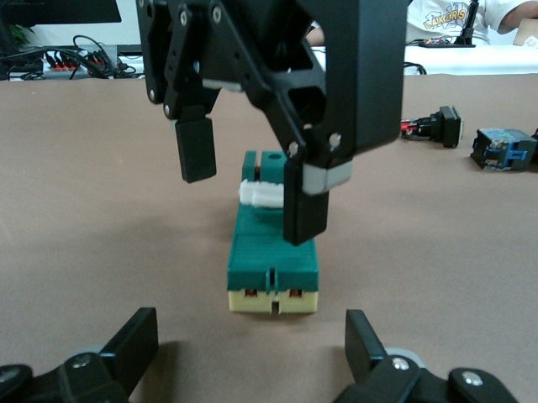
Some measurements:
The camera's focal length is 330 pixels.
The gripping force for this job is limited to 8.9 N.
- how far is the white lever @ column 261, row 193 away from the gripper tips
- ~2.7 in.
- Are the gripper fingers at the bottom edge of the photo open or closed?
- They are open.
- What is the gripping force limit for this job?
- 8.9 N.
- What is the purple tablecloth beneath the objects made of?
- The surface is brown, not purple.
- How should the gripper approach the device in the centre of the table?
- Grip it gently by the sides of its body, keeping clear of the protruding lever.
